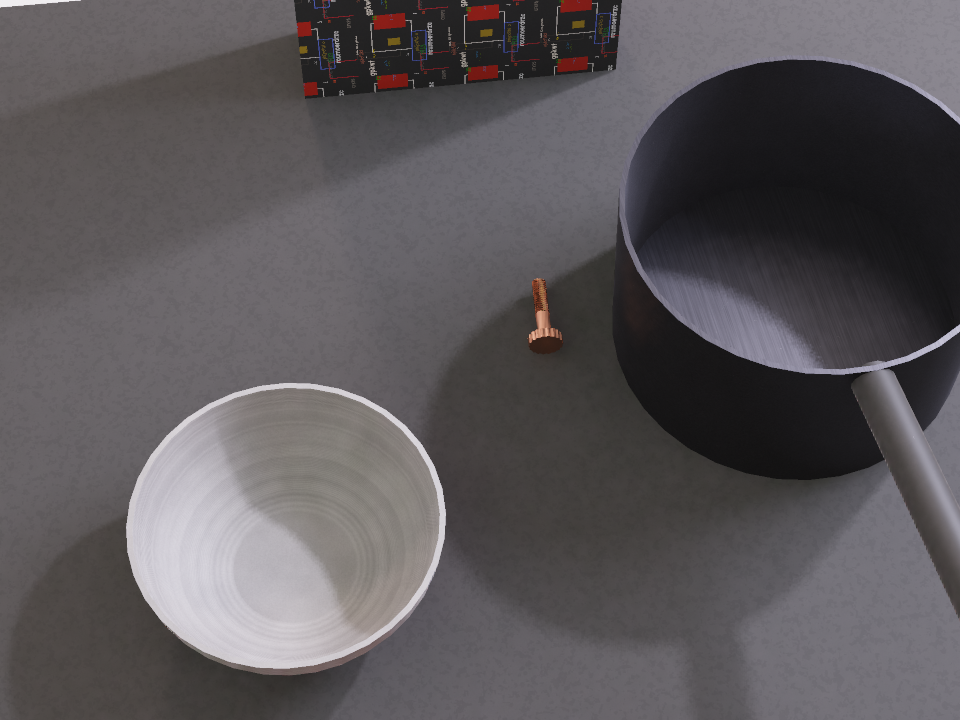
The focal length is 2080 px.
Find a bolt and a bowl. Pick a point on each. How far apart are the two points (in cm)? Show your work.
Bolt: at (544, 331), depth ≈ 113.7 cm
Bowl: at (286, 528), depth ≈ 109.1 cm
Offset in the image plane ≈ 17.2 cm
Depth offset = 113.7 − 109.1 = 4.6 cm
Straight-line distance = √(offset in the image plane² + depth offset²) = √(17.2² + 4.6²) = 17.8 cm
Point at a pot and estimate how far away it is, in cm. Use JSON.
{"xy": [798, 272], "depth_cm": 117.5}
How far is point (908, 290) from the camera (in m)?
1.169
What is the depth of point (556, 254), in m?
1.186
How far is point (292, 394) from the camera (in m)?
1.077
